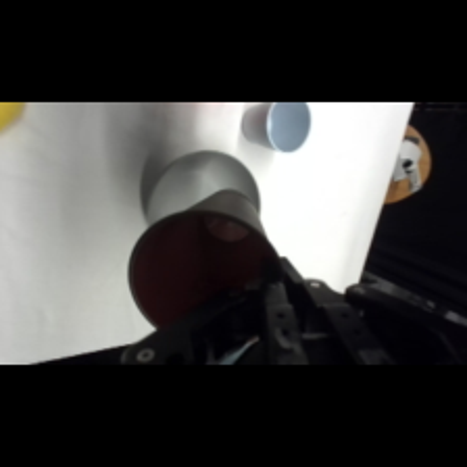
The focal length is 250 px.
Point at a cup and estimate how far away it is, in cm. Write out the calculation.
Location: (282, 128)
Edges: (242, 127), (309, 127)
Size in the image = 309 − 242 = 67 px
Physical size ≈ 10.3 cm
Depth = focal length × physical size / size in the image = 250 × 10.3 / 67 = 38.4 cm
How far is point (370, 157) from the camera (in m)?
0.587
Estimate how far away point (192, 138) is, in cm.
38.0
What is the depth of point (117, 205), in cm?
36.1
